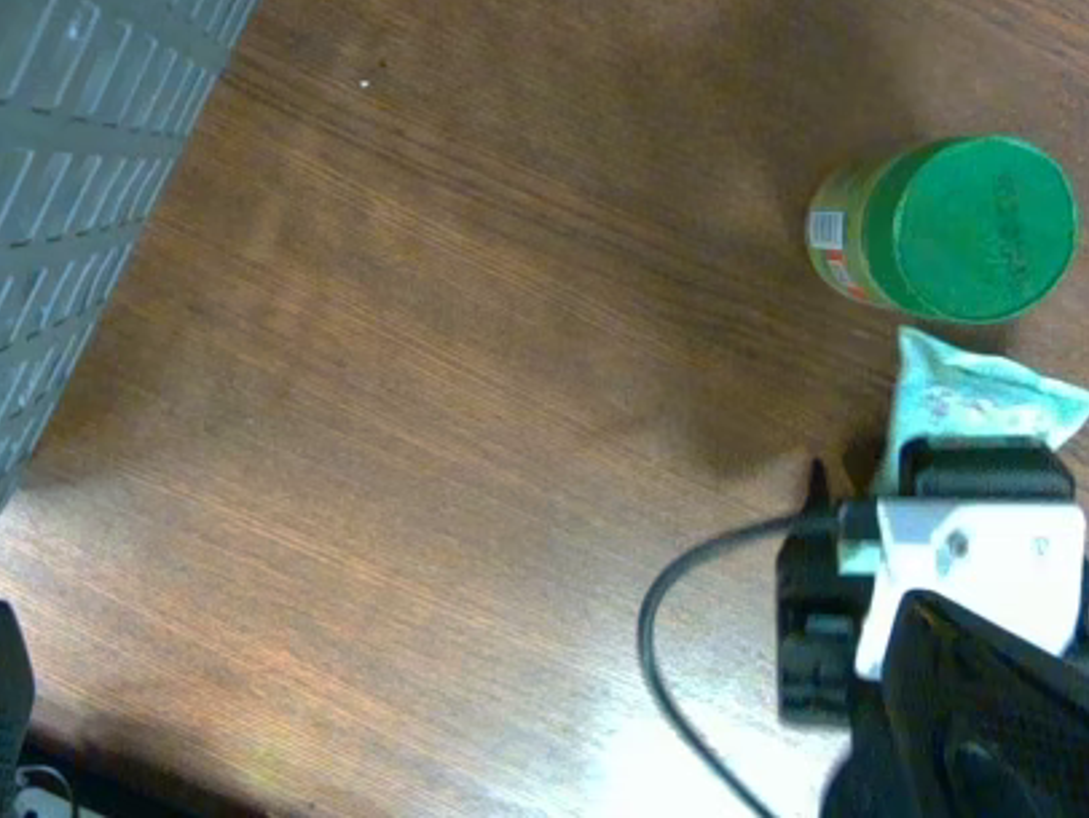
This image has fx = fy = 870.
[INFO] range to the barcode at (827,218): 36.0 cm
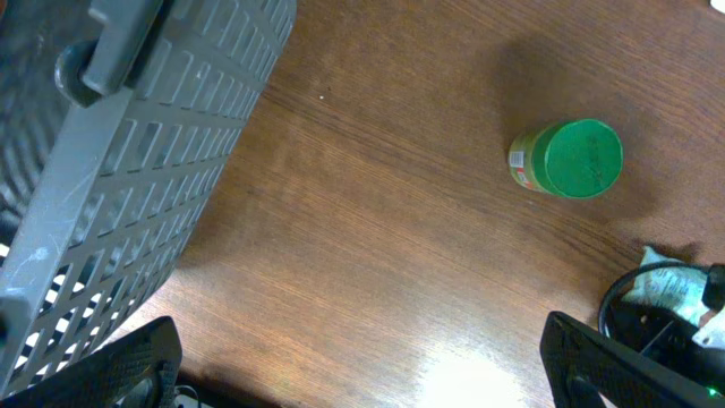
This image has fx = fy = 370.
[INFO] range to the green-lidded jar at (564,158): 30.4 cm
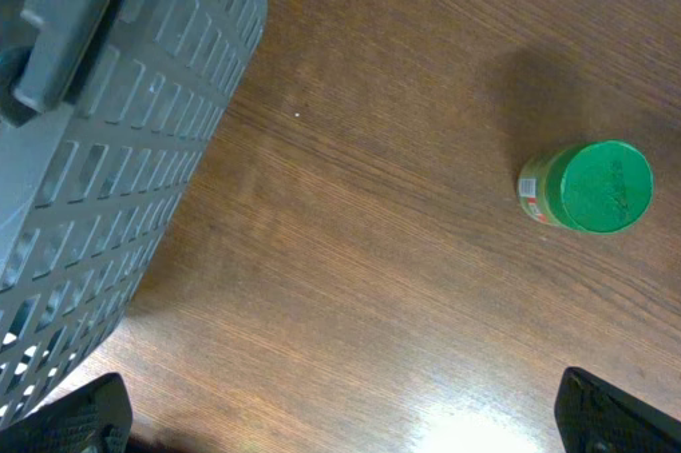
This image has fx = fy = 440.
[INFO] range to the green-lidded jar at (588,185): 30.4 cm
